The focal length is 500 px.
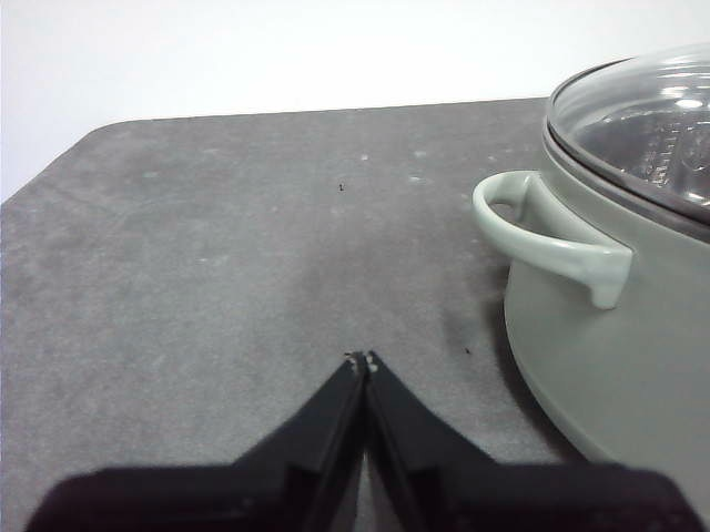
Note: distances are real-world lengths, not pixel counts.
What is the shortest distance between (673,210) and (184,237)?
0.375 m

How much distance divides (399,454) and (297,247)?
0.339 m

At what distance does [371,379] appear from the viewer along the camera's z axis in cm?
11.2

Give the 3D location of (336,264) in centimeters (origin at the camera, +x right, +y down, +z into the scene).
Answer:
(-2.1, -0.2, 38.9)

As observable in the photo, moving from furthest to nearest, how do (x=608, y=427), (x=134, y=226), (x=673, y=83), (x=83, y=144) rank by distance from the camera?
(x=83, y=144), (x=134, y=226), (x=673, y=83), (x=608, y=427)

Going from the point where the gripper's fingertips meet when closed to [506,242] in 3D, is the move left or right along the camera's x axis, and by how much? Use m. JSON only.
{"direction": "right", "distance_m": 0.054}

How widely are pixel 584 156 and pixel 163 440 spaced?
23.7 cm

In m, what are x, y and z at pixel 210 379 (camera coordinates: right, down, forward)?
(-0.089, 0.066, 0.292)

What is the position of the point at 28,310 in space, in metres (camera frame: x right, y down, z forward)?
(-0.236, 0.031, 0.356)

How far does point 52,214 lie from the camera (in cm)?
48.5

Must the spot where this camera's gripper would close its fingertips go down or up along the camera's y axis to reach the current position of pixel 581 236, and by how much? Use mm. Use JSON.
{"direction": "up", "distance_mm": 38}

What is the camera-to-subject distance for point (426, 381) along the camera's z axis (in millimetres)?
283

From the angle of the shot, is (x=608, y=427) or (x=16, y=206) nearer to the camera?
(x=608, y=427)

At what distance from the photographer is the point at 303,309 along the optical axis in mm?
343

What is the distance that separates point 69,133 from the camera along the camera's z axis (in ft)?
2.421

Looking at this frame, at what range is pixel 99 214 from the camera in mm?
481

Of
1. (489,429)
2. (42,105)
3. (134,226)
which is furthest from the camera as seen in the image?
(42,105)

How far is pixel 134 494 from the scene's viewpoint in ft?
0.176

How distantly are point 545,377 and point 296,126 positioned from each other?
0.534 m

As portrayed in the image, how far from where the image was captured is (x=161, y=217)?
0.468 metres

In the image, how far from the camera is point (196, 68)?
698mm

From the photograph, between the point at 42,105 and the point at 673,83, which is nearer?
the point at 673,83

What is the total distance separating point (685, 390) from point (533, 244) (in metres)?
0.070

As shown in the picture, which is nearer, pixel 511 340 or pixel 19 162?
pixel 511 340

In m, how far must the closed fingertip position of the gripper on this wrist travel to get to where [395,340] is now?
0.182

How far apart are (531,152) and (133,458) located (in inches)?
19.13

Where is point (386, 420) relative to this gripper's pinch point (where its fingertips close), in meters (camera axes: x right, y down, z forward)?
(0.004, 0.002, -0.040)
